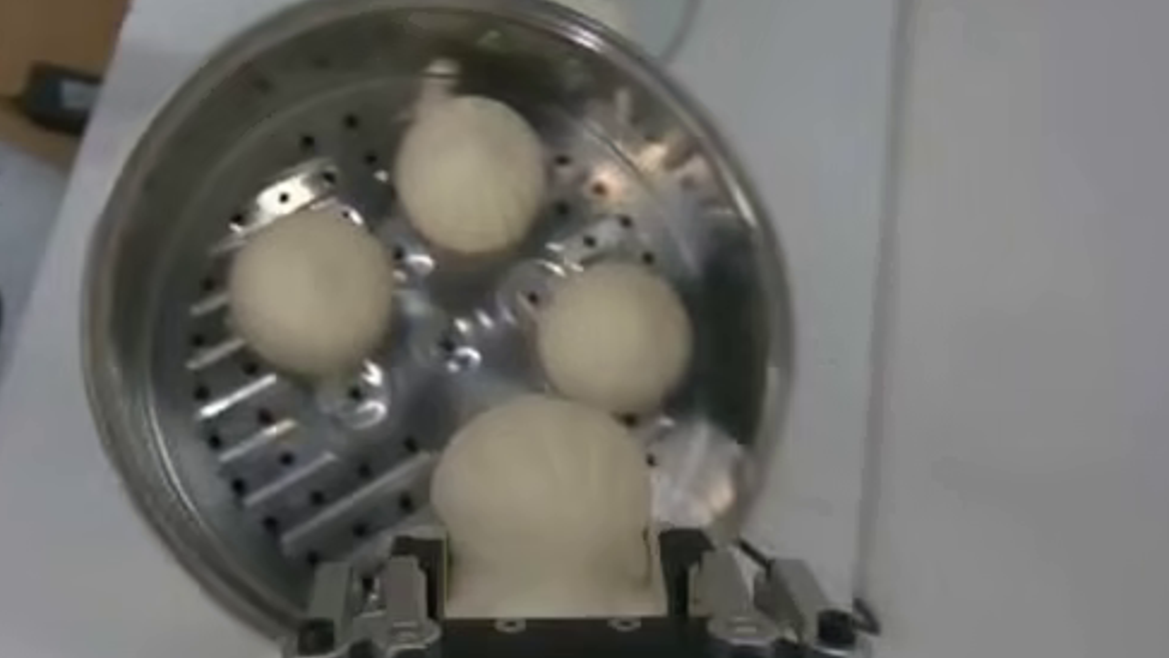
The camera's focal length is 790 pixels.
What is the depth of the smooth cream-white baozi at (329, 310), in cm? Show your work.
Physical size ≈ 7.3 cm
Endpoints: (254, 235), (371, 352)
Size in pixels = √((371 − 254)² + (352 − 235)²) = 165 px
Depth = focal length × physical size ÷ size in pixels = 790 × 7.3 ÷ 165 = 35.0 cm
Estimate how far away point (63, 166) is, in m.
1.238
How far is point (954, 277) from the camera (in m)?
0.619
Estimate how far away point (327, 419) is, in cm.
37.7
